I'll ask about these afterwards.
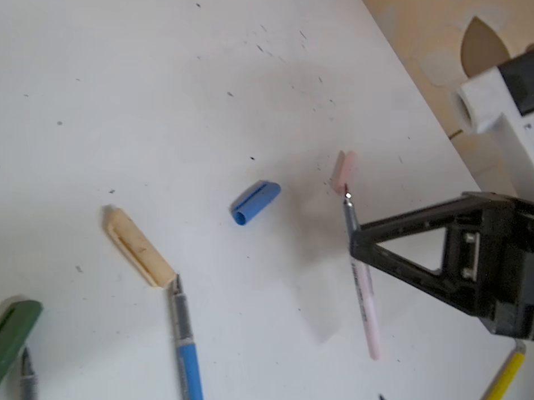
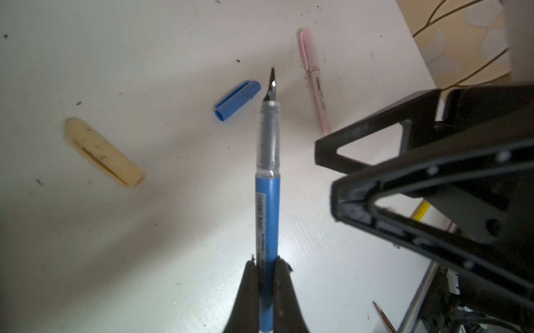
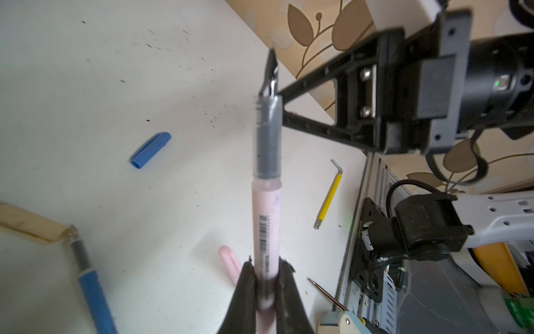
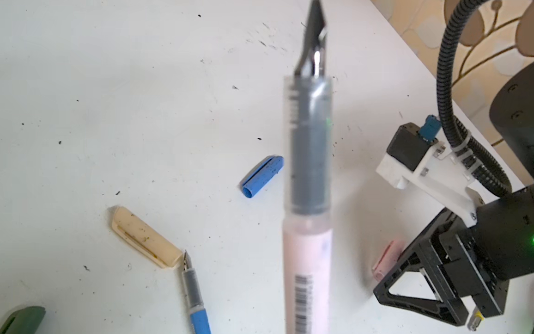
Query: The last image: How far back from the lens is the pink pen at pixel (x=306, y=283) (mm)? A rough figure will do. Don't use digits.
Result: Sixty-eight millimetres
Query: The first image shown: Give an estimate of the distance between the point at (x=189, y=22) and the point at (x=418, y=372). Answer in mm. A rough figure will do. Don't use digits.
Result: Three hundred eighty-three millimetres
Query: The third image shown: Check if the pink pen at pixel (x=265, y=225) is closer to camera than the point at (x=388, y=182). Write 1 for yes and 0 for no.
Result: 1
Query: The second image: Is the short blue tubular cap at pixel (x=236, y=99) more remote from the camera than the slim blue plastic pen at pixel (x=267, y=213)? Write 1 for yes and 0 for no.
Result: 1
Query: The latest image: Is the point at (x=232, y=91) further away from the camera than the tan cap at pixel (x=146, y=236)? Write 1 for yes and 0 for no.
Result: 1
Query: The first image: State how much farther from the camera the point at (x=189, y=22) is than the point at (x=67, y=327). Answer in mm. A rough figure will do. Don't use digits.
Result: One hundred eighty-four millimetres
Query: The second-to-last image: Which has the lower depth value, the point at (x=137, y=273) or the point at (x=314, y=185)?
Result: The point at (x=137, y=273)
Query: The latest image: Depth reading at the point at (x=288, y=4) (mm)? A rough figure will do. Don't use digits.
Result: Four hundred ninety-nine millimetres
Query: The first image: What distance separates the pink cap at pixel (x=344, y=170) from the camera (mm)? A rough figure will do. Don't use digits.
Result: Four hundred thirty-two millimetres
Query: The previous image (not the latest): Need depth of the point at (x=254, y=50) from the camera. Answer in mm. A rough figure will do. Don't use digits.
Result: Four hundred ninety-six millimetres
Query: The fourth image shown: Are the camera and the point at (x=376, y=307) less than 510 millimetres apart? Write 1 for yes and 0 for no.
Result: 1
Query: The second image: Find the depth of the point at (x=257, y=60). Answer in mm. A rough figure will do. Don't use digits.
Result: Two hundred seventeen millimetres
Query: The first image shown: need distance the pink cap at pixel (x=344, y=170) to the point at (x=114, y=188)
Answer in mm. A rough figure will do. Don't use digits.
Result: Two hundred sixty-one millimetres
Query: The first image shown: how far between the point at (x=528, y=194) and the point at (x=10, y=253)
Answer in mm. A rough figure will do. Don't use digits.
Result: Three hundred four millimetres
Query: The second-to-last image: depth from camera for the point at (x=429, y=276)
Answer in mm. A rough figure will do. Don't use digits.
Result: Four hundred thirty-nine millimetres
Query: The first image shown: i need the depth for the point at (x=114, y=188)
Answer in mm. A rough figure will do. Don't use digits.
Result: Two hundred fifty millimetres
